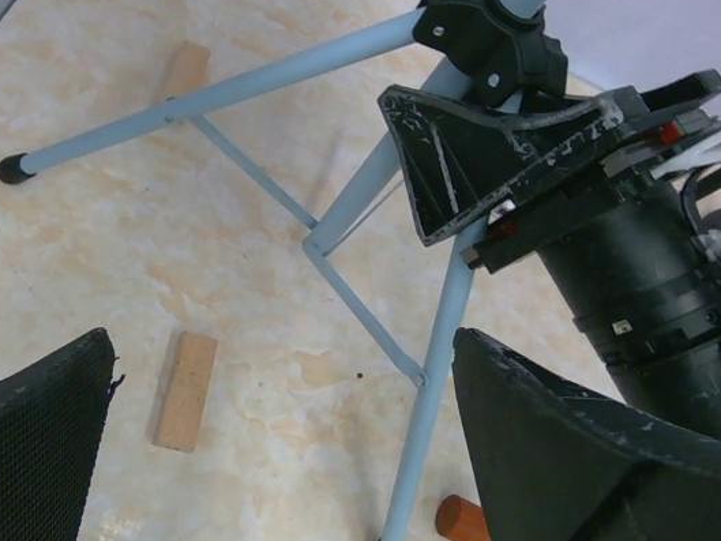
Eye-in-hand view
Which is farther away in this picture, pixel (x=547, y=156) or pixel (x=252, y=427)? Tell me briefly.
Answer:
Pixel (x=252, y=427), by depth.
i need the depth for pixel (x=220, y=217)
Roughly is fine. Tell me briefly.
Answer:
Around 18 inches.
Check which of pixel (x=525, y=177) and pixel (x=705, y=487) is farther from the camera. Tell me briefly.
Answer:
It would be pixel (x=525, y=177).
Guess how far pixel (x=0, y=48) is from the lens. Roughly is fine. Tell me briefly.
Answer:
Around 17 inches.
